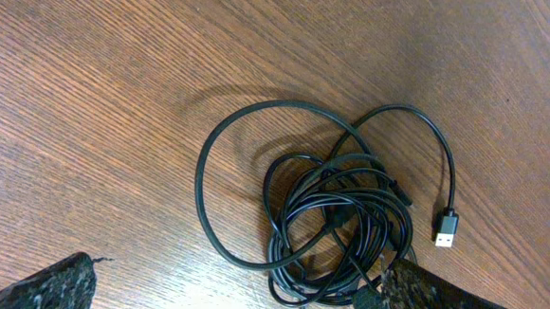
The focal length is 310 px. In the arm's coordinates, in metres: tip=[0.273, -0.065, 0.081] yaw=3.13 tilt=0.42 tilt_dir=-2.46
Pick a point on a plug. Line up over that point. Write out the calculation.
Plug: at (448, 216)
Spot straight below the gripper: (194, 193)
Error right in the picture ≈ 0.205 m
Error up in the picture ≈ -0.038 m
Picture right, in the arm's axes = (cos(yaw), sin(yaw)) = (cos(3.13), sin(3.13)) = (-1.000, 0.012)
Picture up, in the arm's axes = (-sin(yaw), cos(yaw)) = (-0.012, -1.000)
Move = error right × picture right + error up × picture up = 0.205 × (-1.000, 0.012) + (-0.038) × (-0.012, -1.000) = (-0.205, 0.040) m
Goal = tip + move = (0.273, -0.065) + (-0.205, 0.040) = (0.068, -0.025) m
Length of the move = √((-0.205)² + 0.040²) = 0.209 m
Already lined up (within 0.02 m)? 0.209 ≥ 0.02, so no
